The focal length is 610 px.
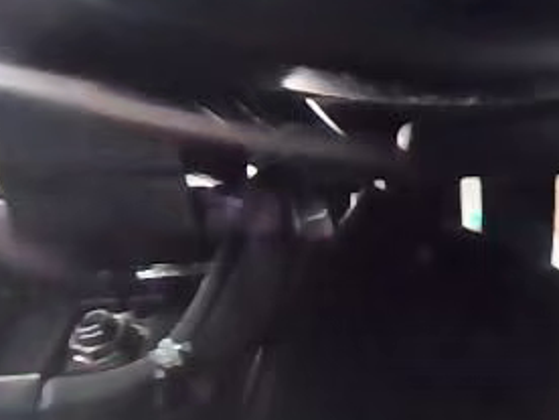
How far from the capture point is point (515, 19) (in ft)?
0.186

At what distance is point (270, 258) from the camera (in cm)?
7.7

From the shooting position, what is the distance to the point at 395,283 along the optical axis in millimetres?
89

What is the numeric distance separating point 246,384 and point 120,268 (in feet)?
0.066

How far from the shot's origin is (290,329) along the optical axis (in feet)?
0.256

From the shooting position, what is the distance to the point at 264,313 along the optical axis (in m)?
0.074

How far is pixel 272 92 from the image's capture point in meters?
0.070

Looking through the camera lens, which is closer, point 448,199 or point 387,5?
point 387,5

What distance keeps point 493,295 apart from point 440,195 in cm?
1.8

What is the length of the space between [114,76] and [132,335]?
1.07 inches

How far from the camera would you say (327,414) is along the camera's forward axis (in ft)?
0.235

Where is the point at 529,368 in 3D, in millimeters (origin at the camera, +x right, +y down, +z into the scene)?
(35, 22, 80)

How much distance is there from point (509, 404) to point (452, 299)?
0.019m

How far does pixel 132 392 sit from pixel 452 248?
52mm

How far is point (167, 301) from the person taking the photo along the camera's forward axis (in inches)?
2.93

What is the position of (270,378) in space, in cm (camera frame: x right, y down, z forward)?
(-0.1, 2.0, 7.4)

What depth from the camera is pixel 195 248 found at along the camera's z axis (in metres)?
0.075

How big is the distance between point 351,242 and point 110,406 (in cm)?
3.9

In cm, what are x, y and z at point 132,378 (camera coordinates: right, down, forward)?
(-1.4, 1.7, 6.3)
